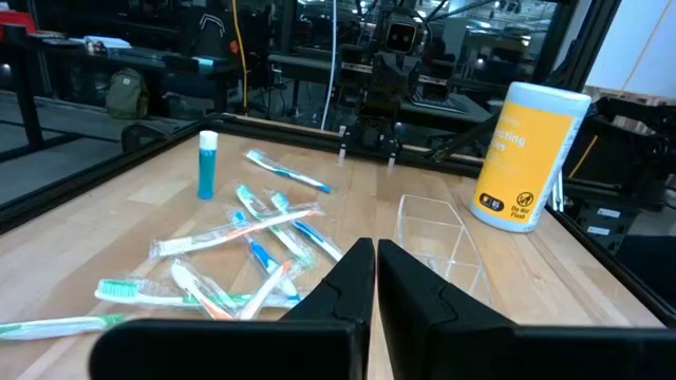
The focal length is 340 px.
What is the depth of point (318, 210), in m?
0.49
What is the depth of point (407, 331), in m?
0.07
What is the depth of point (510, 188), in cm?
51.2
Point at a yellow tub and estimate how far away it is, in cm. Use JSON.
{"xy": [527, 156], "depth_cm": 48.8}
